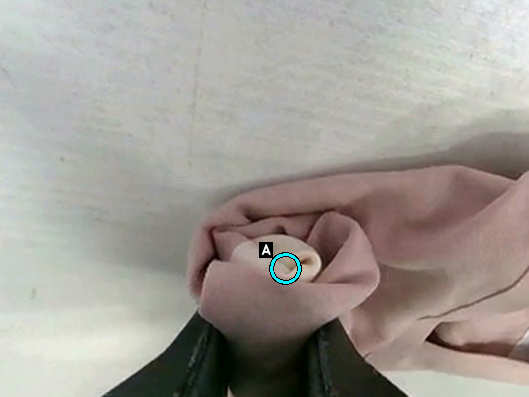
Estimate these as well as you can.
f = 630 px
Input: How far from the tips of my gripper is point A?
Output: Close to 1.0in.
